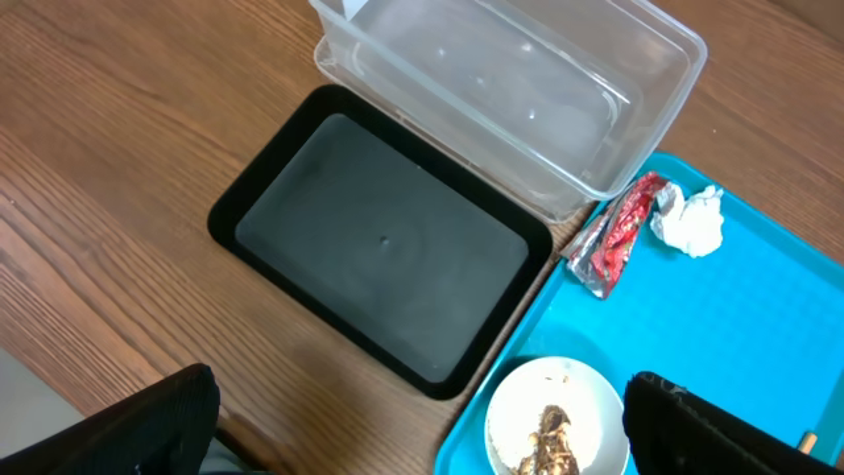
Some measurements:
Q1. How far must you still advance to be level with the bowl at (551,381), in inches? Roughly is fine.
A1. 9 in

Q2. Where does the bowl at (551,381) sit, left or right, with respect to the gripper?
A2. Right

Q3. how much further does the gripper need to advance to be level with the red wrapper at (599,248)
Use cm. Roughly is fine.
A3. 29 cm

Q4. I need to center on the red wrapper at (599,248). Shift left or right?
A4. Right

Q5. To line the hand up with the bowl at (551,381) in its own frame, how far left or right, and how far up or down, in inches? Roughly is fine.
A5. 5 in right, 8 in down

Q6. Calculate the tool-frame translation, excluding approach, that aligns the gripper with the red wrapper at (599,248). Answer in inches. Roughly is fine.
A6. 7 in right, 5 in down

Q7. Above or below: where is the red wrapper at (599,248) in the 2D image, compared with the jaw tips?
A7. Above

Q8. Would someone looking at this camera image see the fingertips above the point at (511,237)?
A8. No

